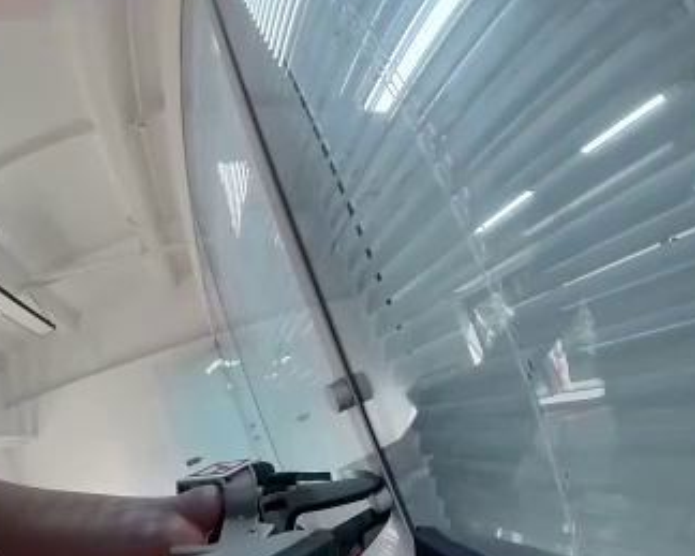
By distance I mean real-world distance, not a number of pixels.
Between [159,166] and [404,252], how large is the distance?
321.7 centimetres

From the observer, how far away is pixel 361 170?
266 millimetres

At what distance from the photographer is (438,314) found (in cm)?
21.6

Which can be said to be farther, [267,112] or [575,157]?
[267,112]

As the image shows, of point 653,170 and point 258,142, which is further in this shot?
point 258,142

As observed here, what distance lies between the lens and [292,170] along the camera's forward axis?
0.350 metres

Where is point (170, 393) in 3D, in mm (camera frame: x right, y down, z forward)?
(-2399, 1420, 3870)

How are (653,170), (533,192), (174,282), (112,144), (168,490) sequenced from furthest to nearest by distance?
(174,282) > (168,490) > (112,144) > (533,192) > (653,170)

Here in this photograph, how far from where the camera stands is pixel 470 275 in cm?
18.4

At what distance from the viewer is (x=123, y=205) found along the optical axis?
9.350 feet

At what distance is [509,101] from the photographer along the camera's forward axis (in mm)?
139

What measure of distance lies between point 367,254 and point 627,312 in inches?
8.07

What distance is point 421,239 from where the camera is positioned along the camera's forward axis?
0.218 meters

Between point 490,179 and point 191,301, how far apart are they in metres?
4.988

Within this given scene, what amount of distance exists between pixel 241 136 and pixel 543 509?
1.672 feet

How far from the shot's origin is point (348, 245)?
12.22 inches

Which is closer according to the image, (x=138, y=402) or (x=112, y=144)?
(x=112, y=144)

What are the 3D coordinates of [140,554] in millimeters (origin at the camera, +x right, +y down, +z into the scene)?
(-171, 199, 169)

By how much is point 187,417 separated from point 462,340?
454.9 cm

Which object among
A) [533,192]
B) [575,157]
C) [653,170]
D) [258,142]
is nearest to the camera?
[653,170]

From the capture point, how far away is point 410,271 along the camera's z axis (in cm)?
23.6

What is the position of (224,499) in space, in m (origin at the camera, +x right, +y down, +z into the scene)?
(-0.107, 0.173, 0.215)

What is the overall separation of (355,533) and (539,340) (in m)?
0.220
